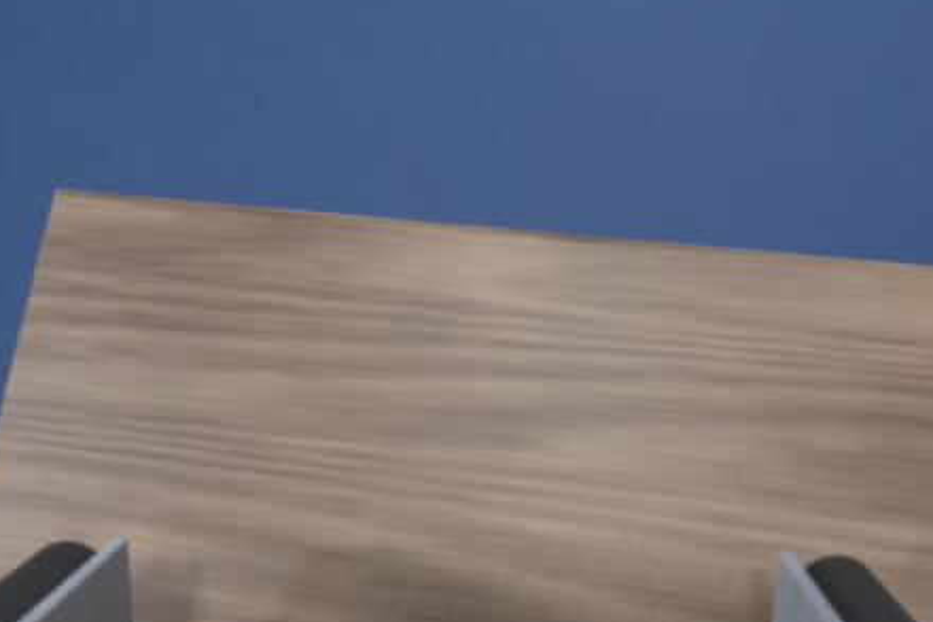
Query: left or right for point (18,491)
Result: For point (18,491), it's left.
Query: Robot self-check: advance 10 mm in gripper direction; still short of point (236,474)?
Result: Yes
Query: How far ahead of the fingertips is point (18,491), measured along the gripper's pointing direction?
Result: Estimated 30 mm.
Query: Along the direction of approach, how far does point (728,277) lie ahead of the tips?
Result: Around 38 mm forward.
Query: Point (728,277) on the left side of the tool?
Result: No
